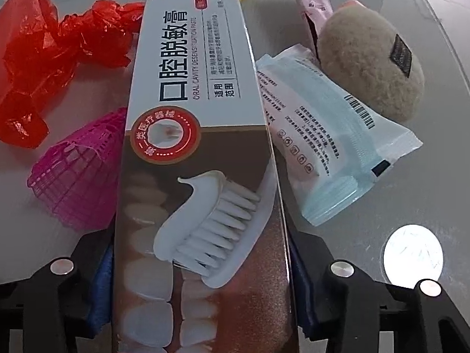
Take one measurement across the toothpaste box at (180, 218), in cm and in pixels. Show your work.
Real span ≈ 5.1 cm
Opposite edges: (116, 220), (282, 215)
Span in pixels = √((282 - 116)² + (220 - 215)²) = 166 px
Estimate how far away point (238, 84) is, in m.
0.122
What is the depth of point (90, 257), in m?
0.084
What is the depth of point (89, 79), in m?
0.227
